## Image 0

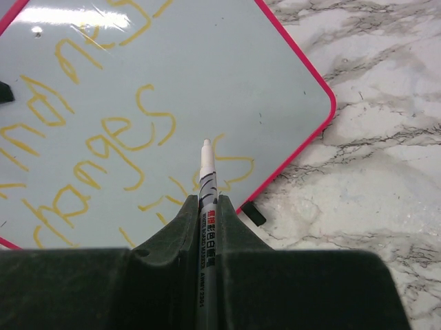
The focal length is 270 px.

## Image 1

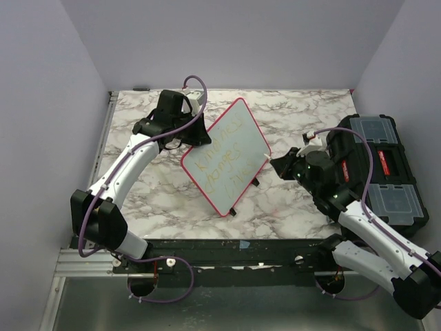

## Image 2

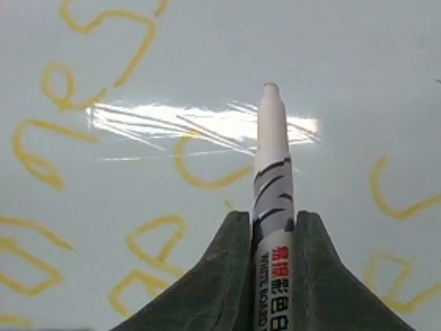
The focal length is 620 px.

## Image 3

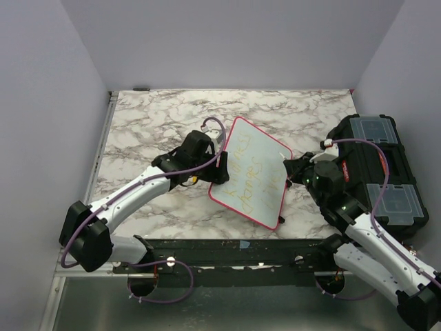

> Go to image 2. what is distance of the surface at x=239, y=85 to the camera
about 28.4 cm
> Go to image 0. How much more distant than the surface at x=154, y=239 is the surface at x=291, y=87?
about 16.9 cm
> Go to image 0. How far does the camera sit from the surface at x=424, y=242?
about 24.4 cm
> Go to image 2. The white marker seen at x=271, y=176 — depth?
about 15.2 cm
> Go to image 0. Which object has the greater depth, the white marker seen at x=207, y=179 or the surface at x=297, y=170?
the surface at x=297, y=170
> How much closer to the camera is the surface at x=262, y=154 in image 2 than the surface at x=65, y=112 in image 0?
8.6 cm
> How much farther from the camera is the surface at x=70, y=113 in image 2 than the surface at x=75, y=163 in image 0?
4.0 cm
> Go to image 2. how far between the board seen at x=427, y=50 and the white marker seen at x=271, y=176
about 15.7 cm
